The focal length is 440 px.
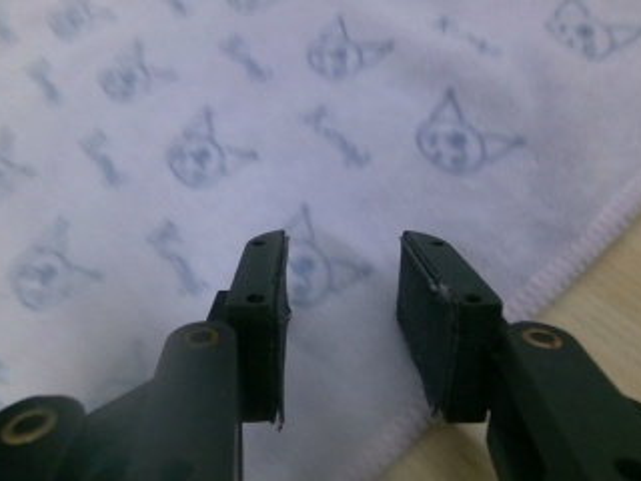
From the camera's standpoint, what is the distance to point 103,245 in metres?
0.148

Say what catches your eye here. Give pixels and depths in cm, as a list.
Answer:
- stitched hem (603, 235): 10.5 cm

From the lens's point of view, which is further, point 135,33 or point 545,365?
point 135,33

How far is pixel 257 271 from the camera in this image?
3.27 inches

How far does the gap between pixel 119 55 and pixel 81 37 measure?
26mm

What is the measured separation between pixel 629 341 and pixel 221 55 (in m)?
0.172

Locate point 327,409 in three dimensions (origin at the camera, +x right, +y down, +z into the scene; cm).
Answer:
(0.1, 3.8, 9.7)

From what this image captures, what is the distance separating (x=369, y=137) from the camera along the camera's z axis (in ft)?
0.479

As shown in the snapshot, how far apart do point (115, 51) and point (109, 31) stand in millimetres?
13

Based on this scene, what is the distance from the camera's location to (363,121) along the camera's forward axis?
0.151 meters

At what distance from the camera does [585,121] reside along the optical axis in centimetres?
12.7

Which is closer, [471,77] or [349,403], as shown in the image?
[349,403]

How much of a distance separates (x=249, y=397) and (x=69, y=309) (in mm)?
91

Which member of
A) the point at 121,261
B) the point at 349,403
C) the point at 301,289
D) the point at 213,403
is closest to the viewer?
the point at 213,403

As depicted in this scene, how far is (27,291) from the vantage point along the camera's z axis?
0.470ft

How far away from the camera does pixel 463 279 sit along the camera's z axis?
0.078 meters

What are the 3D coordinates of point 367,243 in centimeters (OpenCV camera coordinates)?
(1.3, 0.1, 12.1)

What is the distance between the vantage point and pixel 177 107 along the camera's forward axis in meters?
0.172
